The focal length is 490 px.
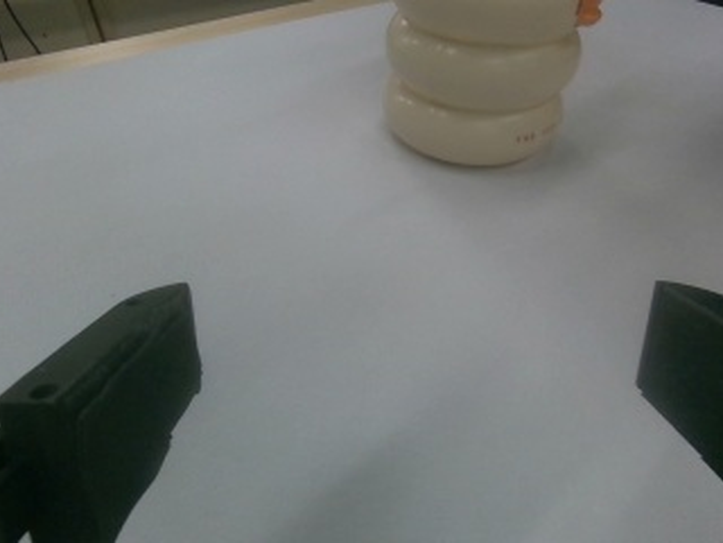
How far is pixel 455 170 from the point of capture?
0.266m

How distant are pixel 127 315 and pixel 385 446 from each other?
0.105 m

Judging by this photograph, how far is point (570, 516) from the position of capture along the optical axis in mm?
142

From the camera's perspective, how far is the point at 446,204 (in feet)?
0.806

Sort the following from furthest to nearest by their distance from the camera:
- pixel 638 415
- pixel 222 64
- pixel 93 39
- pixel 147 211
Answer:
pixel 93 39 > pixel 222 64 > pixel 147 211 > pixel 638 415

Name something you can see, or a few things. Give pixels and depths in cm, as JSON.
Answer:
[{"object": "holder", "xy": [482, 96], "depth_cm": 23.5}]

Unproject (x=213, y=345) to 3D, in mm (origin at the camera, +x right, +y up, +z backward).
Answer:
(-55, -27, -184)

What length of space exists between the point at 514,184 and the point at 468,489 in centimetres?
16.6

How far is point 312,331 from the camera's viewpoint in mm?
189

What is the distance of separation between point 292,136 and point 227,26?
25.9cm

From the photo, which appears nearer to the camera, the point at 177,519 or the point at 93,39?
the point at 177,519

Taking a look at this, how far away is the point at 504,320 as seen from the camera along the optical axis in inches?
7.65

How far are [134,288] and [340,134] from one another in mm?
148

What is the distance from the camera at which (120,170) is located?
262 mm

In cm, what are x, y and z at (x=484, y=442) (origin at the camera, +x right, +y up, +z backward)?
(4.0, -5.5, -15.8)

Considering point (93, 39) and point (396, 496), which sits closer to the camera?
point (396, 496)

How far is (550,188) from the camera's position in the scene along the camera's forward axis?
0.257m

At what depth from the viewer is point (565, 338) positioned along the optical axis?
0.617 feet
